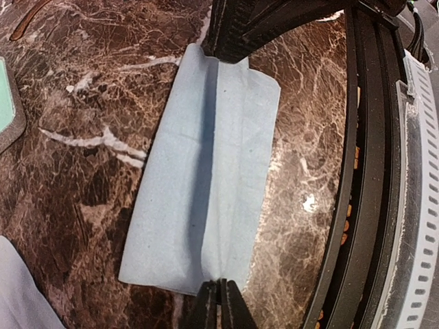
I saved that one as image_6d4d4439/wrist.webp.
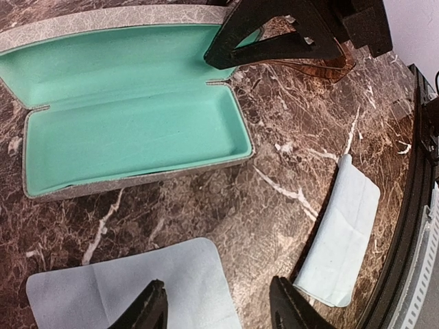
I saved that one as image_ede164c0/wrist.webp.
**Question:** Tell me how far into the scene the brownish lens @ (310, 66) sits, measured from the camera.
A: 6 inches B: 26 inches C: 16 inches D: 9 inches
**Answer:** D: 9 inches

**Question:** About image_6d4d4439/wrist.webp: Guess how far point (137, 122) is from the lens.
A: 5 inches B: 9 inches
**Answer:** A: 5 inches

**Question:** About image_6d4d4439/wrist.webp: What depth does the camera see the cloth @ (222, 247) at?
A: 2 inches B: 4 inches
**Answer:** B: 4 inches

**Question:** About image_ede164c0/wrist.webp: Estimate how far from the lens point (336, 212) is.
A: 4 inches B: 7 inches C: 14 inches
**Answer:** B: 7 inches

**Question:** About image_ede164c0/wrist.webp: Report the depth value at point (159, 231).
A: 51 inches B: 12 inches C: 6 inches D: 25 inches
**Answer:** C: 6 inches

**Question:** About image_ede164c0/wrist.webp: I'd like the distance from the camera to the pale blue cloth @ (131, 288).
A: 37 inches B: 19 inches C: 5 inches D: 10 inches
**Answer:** C: 5 inches

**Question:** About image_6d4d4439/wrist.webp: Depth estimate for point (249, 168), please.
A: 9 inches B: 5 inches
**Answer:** B: 5 inches

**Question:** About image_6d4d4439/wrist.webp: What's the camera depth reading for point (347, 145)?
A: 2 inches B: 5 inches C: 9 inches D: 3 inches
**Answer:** B: 5 inches

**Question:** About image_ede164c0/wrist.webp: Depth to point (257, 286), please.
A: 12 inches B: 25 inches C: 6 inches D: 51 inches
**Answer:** C: 6 inches

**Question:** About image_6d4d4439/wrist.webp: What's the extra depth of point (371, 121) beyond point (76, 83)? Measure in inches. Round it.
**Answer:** 1 inch.

